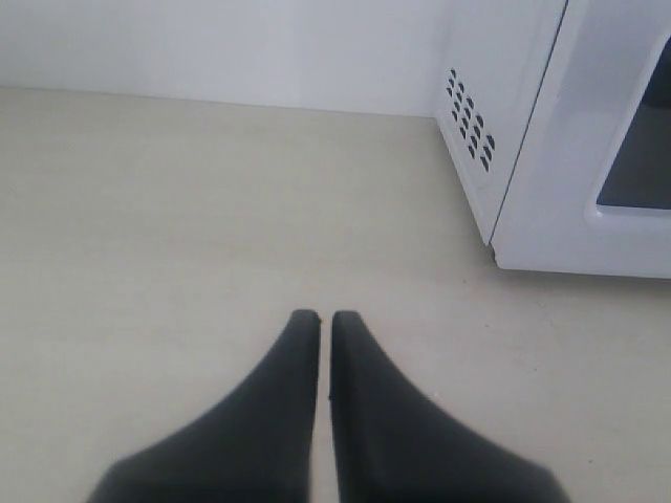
The picture puts the spot at 521,89 at a depth of 35.9 cm.
Comparing the spot at 645,264 and the spot at 529,422, the smaller distance from the camera belongs to the spot at 529,422.
The camera depth at the spot at 523,193 is 34.3 cm.
Measured from the camera, the spot at 111,280 is 38.3 cm away.
From the viewpoint of this photo, the spot at 351,188 is 50.8 cm away.
The distance from the camera to the spot at 360,411 is 7.4 cm.
The spot at 351,188 and the spot at 521,89 sit about 19.4 cm from each other.
